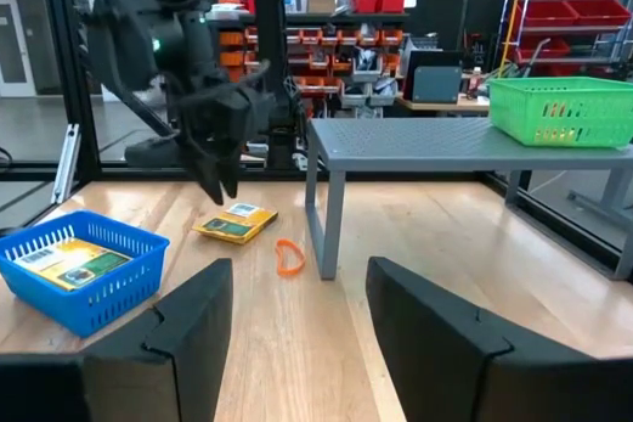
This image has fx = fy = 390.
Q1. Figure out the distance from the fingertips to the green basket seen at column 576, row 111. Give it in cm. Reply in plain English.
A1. The distance separating the green basket seen at column 576, row 111 from the fingertips is 41.0 cm.

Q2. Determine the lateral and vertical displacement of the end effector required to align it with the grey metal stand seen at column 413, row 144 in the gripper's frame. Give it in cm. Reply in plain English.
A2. The sideways and vertical offset from the gripper's axis to the grey metal stand seen at column 413, row 144 is 14.9 cm to the right and 2.8 cm down.

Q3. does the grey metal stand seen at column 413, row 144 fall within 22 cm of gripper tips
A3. No

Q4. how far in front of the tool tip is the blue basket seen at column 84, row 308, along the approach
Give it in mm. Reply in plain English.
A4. To be level with the blue basket seen at column 84, row 308, the gripper must still advance 179 mm.

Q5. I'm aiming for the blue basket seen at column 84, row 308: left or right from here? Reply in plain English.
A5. Aligning the TCP with the blue basket seen at column 84, row 308 requires a shift to the left.

